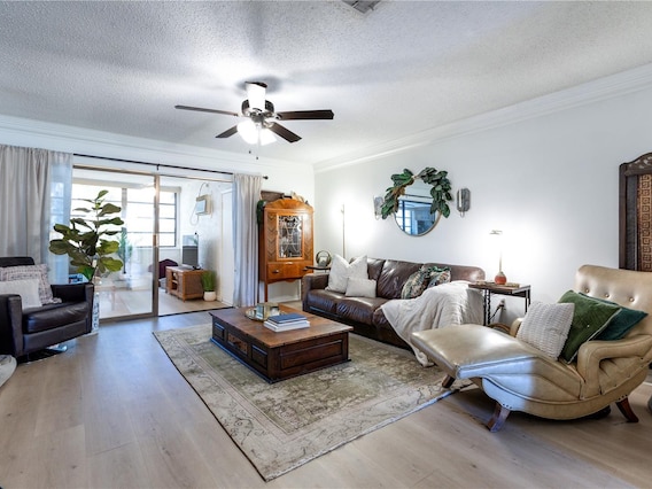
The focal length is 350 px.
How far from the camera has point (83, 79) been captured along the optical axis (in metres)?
3.02

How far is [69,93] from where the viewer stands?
3303 millimetres

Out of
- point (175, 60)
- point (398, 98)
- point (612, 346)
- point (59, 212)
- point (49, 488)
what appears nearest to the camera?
point (49, 488)

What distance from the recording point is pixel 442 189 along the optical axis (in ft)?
14.3

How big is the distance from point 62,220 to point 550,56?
534 cm

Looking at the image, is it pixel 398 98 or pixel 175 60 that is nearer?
pixel 175 60

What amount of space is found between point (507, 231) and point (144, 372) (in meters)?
3.83

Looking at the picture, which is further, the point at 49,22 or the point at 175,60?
the point at 175,60

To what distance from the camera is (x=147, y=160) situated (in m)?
4.92

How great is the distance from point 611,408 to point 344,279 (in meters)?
2.94

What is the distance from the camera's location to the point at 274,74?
9.48 ft

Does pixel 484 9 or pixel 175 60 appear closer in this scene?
pixel 484 9

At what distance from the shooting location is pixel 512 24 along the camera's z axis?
7.41 ft

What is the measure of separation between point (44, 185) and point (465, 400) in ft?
16.3

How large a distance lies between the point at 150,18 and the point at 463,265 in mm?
3736

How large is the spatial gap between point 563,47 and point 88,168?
206 inches

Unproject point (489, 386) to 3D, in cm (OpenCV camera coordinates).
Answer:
(100, 87, 214)

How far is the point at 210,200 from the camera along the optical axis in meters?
6.63

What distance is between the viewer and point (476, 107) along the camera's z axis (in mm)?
3717

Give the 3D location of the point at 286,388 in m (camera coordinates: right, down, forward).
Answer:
(-0.31, 1.11, 2.67)

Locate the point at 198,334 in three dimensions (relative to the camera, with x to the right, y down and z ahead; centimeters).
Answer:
(-150, 106, 406)

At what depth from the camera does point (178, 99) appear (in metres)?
3.41

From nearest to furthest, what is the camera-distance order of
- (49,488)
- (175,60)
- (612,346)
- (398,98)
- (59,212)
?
(49,488), (612,346), (175,60), (398,98), (59,212)
